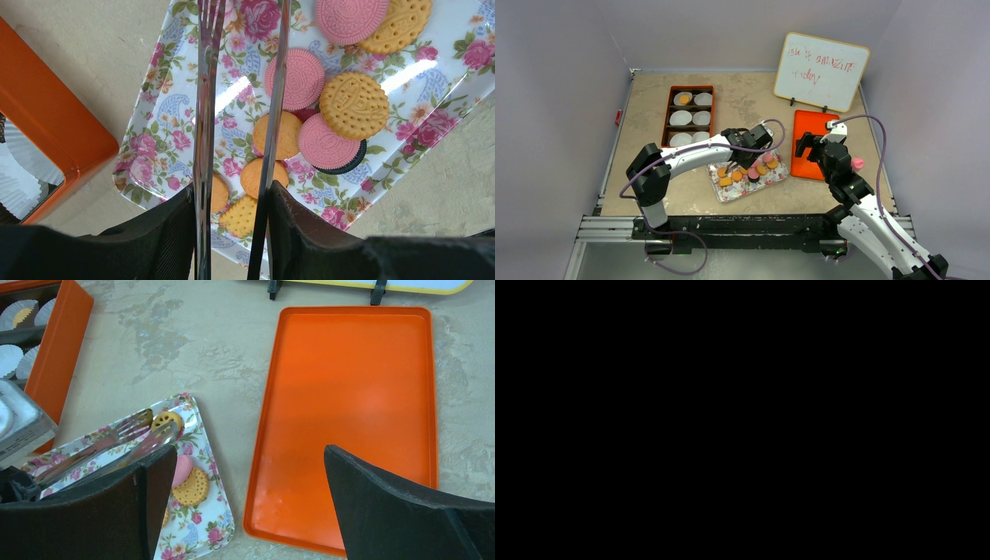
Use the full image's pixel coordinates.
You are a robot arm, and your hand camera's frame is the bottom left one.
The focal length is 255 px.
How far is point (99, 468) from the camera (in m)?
0.362
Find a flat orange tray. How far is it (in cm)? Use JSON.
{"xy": [350, 396], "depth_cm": 32.4}
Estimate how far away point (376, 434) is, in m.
0.303
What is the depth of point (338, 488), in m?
0.125
